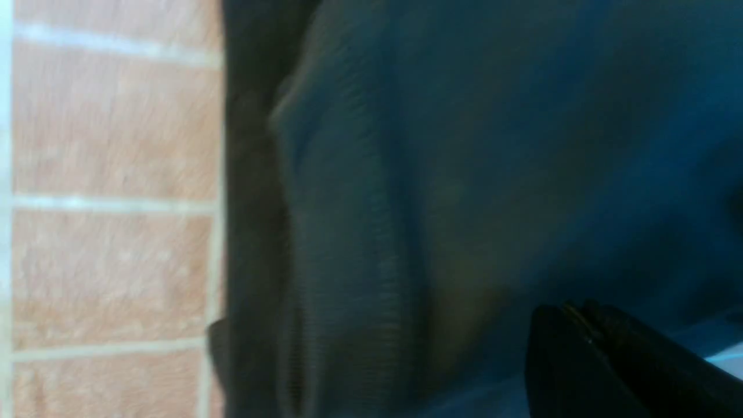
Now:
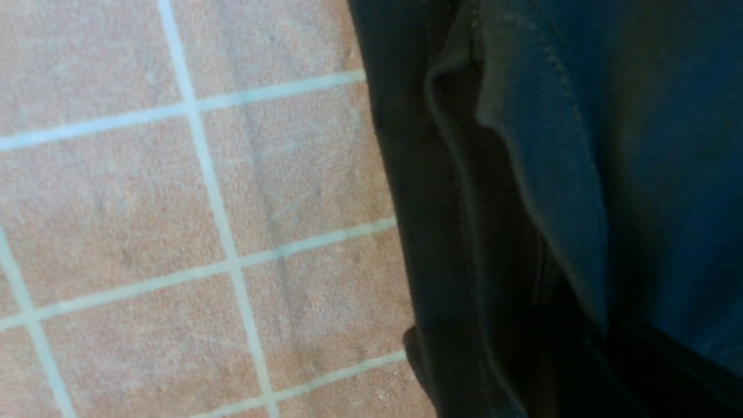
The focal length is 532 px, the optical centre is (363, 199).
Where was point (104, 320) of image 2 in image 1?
out of view
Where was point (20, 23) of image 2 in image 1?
out of view
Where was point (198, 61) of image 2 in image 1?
out of view
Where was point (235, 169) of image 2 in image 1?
out of view
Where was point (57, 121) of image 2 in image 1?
out of view
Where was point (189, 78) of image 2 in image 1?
out of view
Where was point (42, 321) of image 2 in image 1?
out of view
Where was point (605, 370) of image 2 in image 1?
on the gripper
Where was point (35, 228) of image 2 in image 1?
out of view
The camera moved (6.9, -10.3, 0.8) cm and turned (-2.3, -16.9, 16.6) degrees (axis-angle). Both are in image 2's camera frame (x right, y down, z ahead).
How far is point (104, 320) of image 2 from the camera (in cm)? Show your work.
Match in image 1: out of view, so can't triangulate
Depth ≈ 13.3 cm
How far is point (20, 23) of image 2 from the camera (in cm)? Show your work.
Match in image 1: out of view, so can't triangulate
Depth ≈ 11.5 cm
